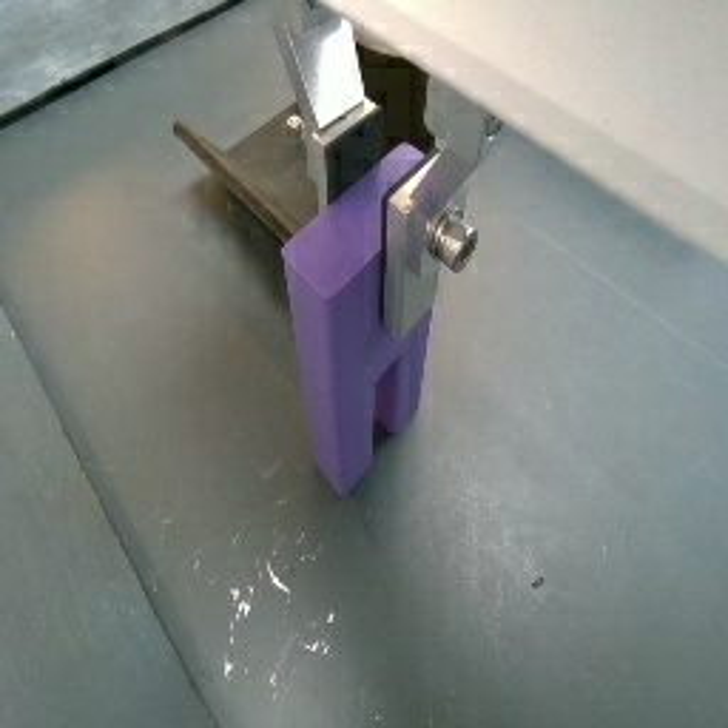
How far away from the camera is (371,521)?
0.627 ft

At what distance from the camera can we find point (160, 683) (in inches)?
5.96

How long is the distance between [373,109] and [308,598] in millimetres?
138

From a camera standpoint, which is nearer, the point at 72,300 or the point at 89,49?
the point at 72,300

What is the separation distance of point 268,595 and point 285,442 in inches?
2.07

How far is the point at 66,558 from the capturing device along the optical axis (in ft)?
0.535

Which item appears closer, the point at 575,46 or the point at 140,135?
the point at 575,46

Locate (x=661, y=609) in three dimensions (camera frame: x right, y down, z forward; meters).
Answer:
(0.119, 0.072, 0.171)

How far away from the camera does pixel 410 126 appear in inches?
10.28

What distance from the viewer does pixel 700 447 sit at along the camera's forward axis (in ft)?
0.658

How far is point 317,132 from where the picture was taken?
0.129 meters

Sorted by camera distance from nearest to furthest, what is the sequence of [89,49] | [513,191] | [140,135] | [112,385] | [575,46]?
[575,46] < [112,385] < [513,191] < [140,135] < [89,49]

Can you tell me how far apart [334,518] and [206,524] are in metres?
0.056

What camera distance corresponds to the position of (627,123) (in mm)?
61

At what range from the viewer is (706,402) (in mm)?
211

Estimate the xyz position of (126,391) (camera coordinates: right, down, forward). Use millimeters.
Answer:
(-117, 10, 226)

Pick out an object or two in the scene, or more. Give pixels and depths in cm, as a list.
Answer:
- block (334, 365): 14.2 cm

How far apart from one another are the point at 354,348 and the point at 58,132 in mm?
321
